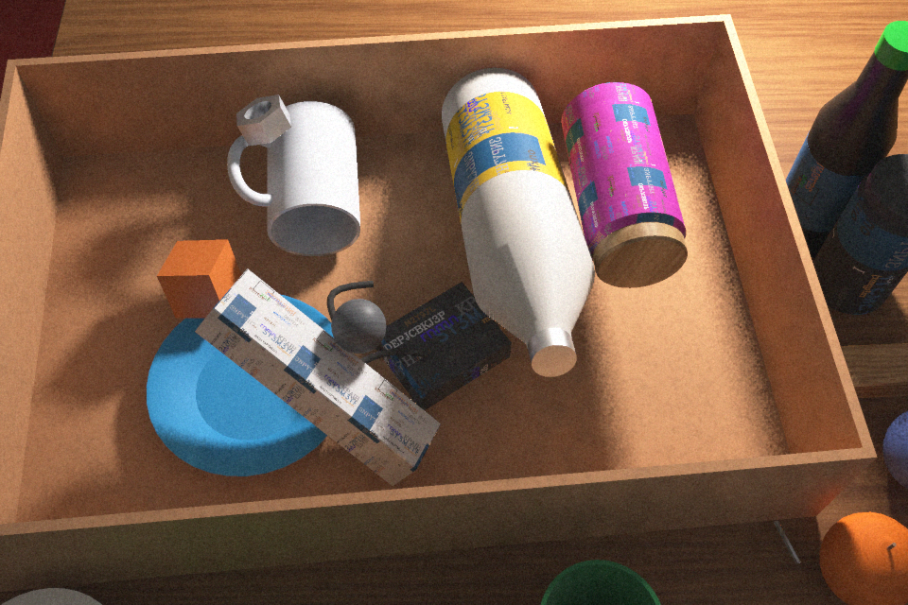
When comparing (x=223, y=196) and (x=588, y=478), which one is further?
(x=223, y=196)

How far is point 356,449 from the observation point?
71.6cm

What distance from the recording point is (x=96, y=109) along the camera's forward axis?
33.38 inches

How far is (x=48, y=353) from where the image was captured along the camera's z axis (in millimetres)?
796

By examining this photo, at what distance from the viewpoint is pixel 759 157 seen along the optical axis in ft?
2.540

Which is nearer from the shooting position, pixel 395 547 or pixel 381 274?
pixel 395 547

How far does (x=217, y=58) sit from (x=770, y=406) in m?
0.529

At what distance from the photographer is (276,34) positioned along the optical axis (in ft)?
3.219

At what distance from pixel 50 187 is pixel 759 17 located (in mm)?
703

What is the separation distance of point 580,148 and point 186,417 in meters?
0.365

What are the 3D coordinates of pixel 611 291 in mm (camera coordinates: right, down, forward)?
(133, -9, 830)

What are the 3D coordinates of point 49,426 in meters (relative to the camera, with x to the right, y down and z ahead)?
(-0.314, 0.097, 0.764)

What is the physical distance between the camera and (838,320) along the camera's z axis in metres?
0.821

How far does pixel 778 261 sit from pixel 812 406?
0.378 feet

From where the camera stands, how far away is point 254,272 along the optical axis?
0.836 metres

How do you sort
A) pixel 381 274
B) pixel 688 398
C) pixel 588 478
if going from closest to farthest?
pixel 588 478 → pixel 688 398 → pixel 381 274

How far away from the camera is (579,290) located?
0.675 meters
